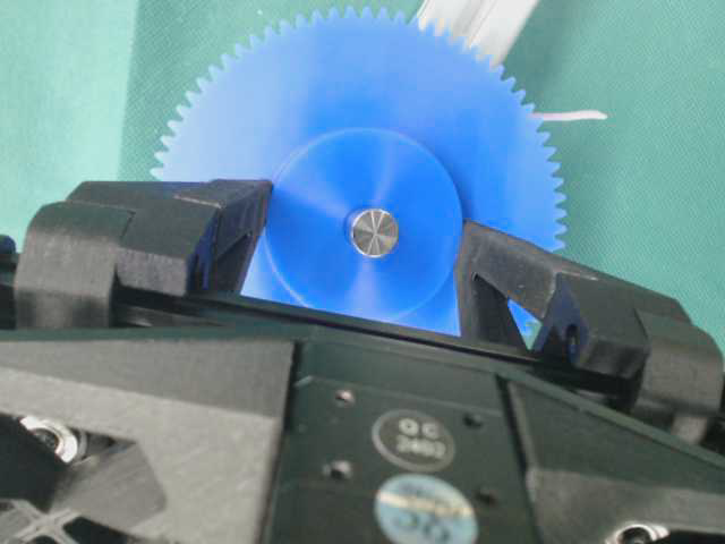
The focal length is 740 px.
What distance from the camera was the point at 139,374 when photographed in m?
0.09

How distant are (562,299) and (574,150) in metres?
0.13

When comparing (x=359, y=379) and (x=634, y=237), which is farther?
(x=634, y=237)

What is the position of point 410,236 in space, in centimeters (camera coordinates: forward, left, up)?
(19.2, -1.4, 1.2)

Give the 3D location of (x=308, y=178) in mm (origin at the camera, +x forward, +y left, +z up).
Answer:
(189, 13, 27)

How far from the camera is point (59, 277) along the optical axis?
115 mm

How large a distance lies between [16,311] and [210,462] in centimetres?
5.0

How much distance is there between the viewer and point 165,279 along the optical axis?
0.12m

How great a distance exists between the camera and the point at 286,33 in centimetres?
18.4

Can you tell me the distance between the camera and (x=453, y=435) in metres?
0.09

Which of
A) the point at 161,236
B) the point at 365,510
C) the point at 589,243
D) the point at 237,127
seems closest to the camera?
the point at 365,510

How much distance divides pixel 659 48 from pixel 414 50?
0.357 ft

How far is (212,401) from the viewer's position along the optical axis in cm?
8.8

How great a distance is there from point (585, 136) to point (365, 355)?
177 millimetres

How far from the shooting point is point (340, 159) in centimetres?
18.9

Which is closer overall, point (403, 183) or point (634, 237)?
point (403, 183)

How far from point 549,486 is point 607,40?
197 mm

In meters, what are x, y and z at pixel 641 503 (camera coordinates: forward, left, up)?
(0.088, -0.034, -0.027)

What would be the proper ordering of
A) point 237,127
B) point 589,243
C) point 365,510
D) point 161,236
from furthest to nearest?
point 589,243 → point 237,127 → point 161,236 → point 365,510

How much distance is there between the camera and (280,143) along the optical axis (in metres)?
0.19

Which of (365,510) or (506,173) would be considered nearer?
(365,510)

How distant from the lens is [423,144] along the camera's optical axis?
7.36 inches

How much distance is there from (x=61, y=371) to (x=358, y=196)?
0.11 metres
